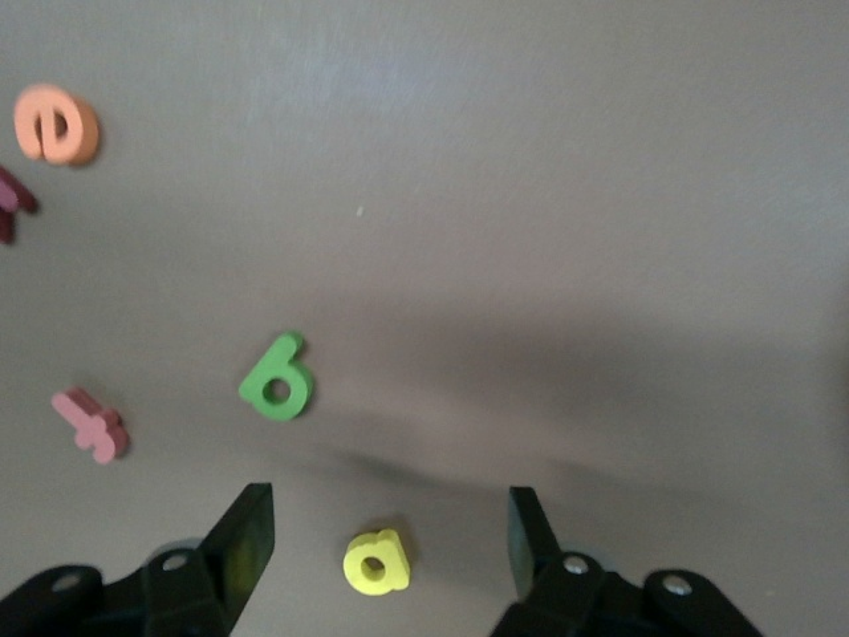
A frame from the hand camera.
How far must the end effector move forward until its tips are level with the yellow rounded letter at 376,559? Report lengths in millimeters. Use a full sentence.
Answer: Only counting the approach direction, the yellow rounded letter at 376,559 is forward of the fingertip plane by 47 mm.
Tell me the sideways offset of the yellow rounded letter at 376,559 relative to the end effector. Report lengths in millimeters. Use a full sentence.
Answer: Relative to the jaws, the side-to-side position of the yellow rounded letter at 376,559 is 11 mm left.
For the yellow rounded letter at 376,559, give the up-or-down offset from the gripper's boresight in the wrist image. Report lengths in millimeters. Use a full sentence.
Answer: In the end effector frame, the vertical misalignment between the approach axis and the yellow rounded letter at 376,559 is 47 mm down.
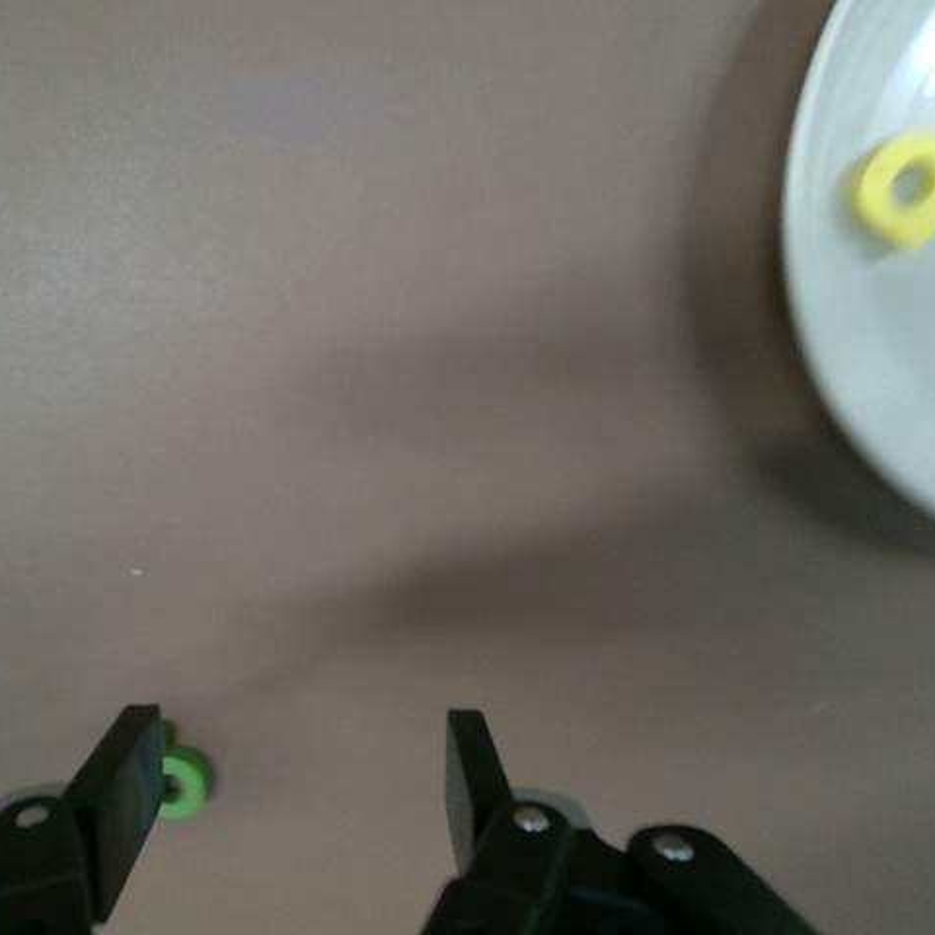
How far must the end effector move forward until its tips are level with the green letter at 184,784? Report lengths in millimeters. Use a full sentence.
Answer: Only counting the approach direction, the green letter at 184,784 is forward of the fingertip plane by 87 mm.
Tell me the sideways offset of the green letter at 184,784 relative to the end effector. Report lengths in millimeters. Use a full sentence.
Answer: Relative to the jaws, the side-to-side position of the green letter at 184,784 is 48 mm left.
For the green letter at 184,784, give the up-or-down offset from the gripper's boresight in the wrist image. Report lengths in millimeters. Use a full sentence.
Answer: In the end effector frame, the vertical misalignment between the approach axis and the green letter at 184,784 is 58 mm down.
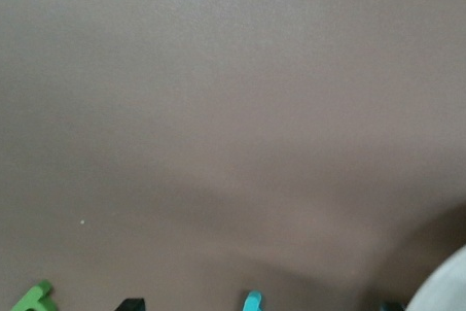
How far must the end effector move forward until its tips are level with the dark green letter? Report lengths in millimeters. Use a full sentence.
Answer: Only counting the approach direction, the dark green letter is forward of the fingertip plane by 91 mm.
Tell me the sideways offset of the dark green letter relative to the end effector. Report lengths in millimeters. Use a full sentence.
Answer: Relative to the jaws, the side-to-side position of the dark green letter is 157 mm left.
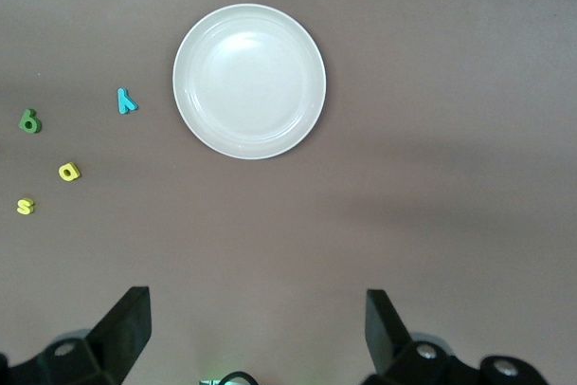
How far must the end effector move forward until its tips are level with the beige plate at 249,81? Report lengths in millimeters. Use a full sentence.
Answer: Only counting the approach direction, the beige plate is forward of the fingertip plane by 347 mm.
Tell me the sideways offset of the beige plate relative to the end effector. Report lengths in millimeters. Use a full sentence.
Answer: Relative to the jaws, the side-to-side position of the beige plate is 34 mm left.
